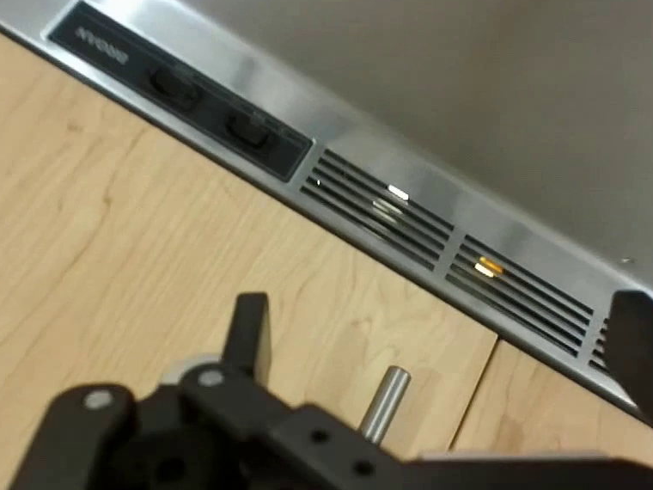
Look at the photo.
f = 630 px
[request] Distance of the hood controls at (247, 130) from the lens? Reply in plain English.
[reply] The hood controls at (247, 130) appear at a camera distance of 0.334 metres.
[request] Which is nearer to the camera, would you say: point (485, 10) or point (615, 423)? Reply in plain English.
[reply] Between point (485, 10) and point (615, 423), the lens is nearest to point (485, 10).
[request] Please compute the straight-line distance between point (428, 281) and the hood controls at (247, 130). Reply in plain English.
[reply] The distance separating point (428, 281) and the hood controls at (247, 130) is roughly 0.124 metres.
[request] Need depth of point (428, 281) from the camera. Reply in plain English.
[reply] The range from the camera to point (428, 281) is 0.330 metres.
[request] What's the length of the vector from point (376, 284) to point (485, 10)? Reply in plain English.
[reply] Going straight from point (376, 284) to point (485, 10) covers 0.139 metres.
[request] What is the distance between the camera and point (554, 88)? Reply in plain English.
[reply] As far as I can tell, point (554, 88) is 0.295 metres from the camera.
